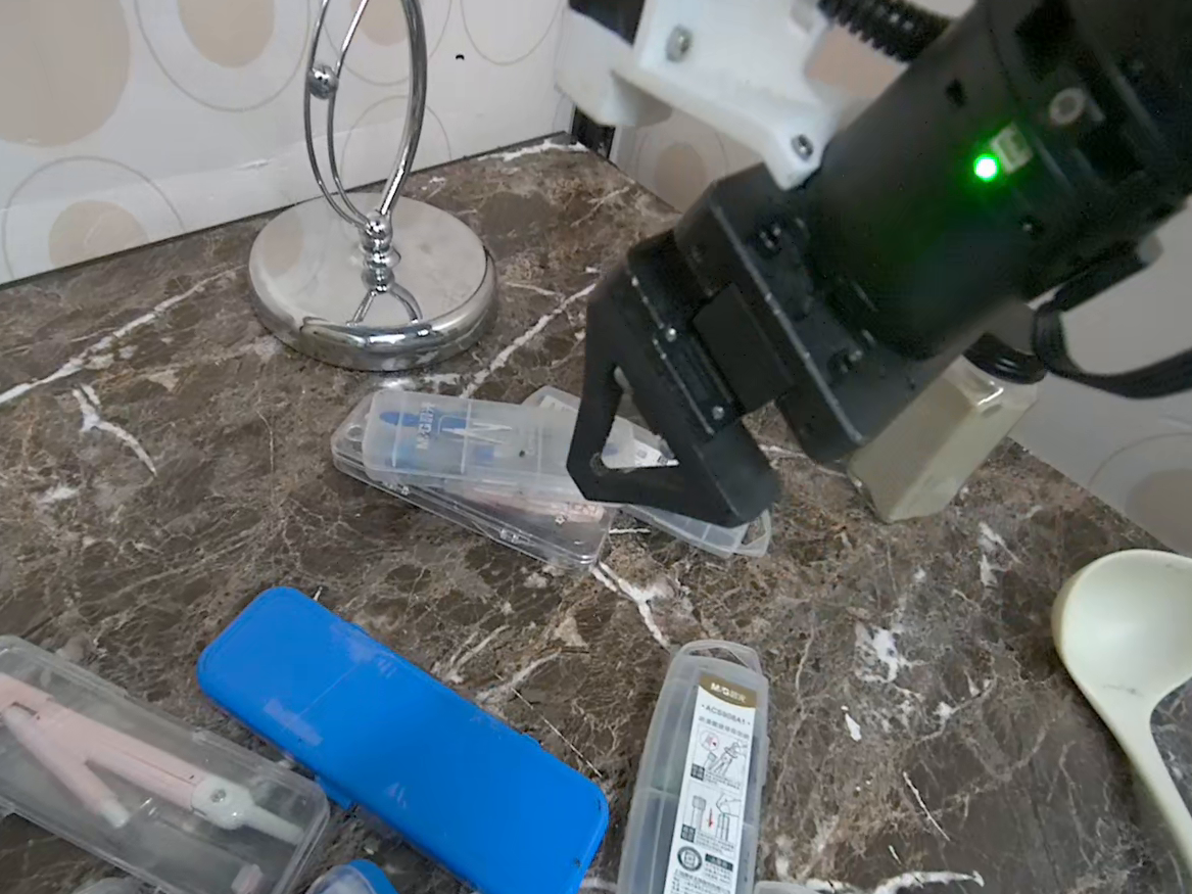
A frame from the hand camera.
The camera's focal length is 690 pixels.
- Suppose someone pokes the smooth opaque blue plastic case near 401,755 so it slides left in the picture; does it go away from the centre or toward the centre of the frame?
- Away from the centre
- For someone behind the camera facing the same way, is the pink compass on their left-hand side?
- Yes
